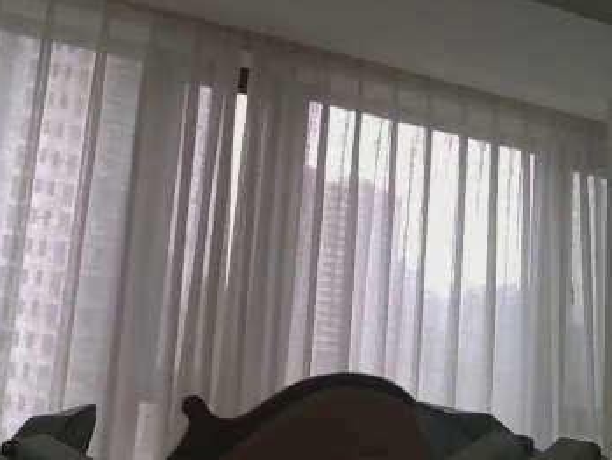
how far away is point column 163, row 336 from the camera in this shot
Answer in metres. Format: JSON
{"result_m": 2.42}

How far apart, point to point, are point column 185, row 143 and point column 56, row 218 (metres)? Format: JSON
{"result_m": 0.56}

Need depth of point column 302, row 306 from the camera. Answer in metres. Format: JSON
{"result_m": 2.69}

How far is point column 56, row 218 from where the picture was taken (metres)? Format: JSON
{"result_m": 2.31}

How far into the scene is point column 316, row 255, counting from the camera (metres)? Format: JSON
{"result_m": 2.75}

